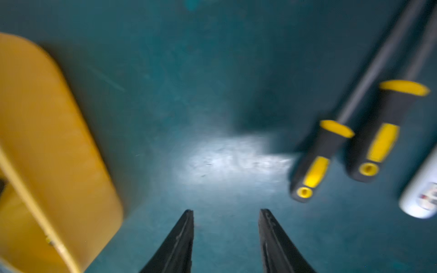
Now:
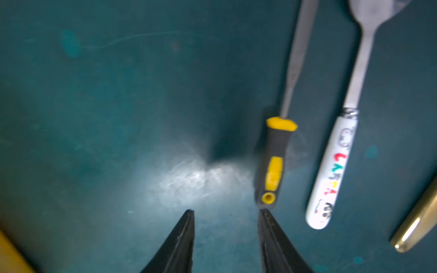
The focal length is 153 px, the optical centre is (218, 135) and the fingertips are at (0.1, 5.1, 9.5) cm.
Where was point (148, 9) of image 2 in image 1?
out of view
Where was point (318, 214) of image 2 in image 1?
[425, 200]
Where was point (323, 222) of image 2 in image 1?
[429, 210]
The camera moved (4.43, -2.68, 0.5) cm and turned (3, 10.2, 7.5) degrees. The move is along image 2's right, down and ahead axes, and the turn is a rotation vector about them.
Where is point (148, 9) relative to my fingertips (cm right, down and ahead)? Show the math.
In image 1: out of view, so can't triangulate
Depth: about 9.2 cm
Right of the camera: about -4.2 cm
Down from the camera: about -7.1 cm
Offset = (right, down, depth) - fingertips = (-4.2, -7.1, 9.2) - (0.1, 5.1, 9.5) = (-4.3, -12.2, -0.3) cm
Between the fingers? no
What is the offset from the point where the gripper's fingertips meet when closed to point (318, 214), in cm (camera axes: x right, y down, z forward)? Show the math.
In image 1: (425, 200)
Lens distortion: small
Corrected for the turn = (425, 200) rotated by (-3, -10.2, -7.5) degrees = (370, 175)
Parallax in x = 370 - 318 = 52 px
Pixels from centre = 370 - 218 = 152 px
Depth = (focal length * move right - pixels from centre * move ahead) / parallax = (153 * 4.43 - 152 * 0.5) / 52 = (677.79 - 76) / 52 = 601.79 / 52 = 11.6 cm
Right of the camera: about 7.6 cm
Down from the camera: about 5.6 cm
Offset = (right, down, depth) - fingertips = (7.6, 5.6, 11.6) - (0.1, 5.1, 9.5) = (7.5, 0.5, 2.1) cm
Between the fingers? no
